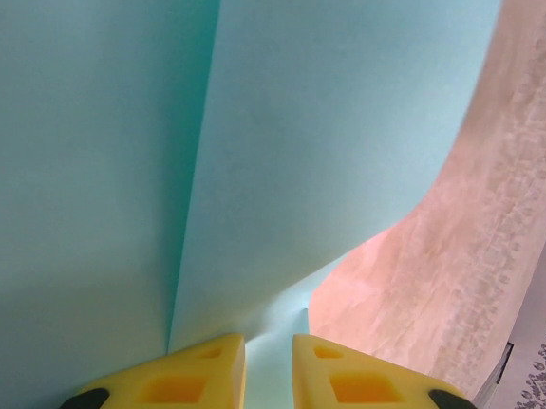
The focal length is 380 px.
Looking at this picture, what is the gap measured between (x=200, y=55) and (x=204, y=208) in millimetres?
27

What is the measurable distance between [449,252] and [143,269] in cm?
18.0

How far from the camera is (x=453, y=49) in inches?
4.89

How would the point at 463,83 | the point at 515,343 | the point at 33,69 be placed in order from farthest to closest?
1. the point at 515,343
2. the point at 463,83
3. the point at 33,69

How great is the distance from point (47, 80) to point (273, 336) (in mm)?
78

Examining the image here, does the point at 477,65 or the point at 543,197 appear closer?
the point at 477,65

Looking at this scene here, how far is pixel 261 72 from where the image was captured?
0.234 feet

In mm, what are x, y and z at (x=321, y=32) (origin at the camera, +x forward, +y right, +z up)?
(79, 10, 36)

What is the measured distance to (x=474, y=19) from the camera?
0.427ft

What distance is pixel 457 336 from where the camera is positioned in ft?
0.918

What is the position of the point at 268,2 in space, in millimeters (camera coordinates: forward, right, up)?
(68, -1, 37)

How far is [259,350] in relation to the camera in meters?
0.095

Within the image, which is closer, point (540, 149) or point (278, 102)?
point (278, 102)

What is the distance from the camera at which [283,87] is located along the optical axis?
7.6 centimetres

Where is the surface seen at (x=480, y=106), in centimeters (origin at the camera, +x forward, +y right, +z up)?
(16.7, 9.2, 4.3)

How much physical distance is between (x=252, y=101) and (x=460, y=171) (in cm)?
13.4

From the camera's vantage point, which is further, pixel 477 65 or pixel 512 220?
pixel 512 220

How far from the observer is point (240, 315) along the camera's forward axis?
8.6 centimetres

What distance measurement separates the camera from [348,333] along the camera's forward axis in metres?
0.138

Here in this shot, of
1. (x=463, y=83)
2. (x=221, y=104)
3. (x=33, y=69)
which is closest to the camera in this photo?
(x=33, y=69)

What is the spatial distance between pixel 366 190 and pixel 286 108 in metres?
0.045

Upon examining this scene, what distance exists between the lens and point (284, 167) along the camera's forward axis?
0.273 feet

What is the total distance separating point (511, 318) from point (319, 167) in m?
0.524
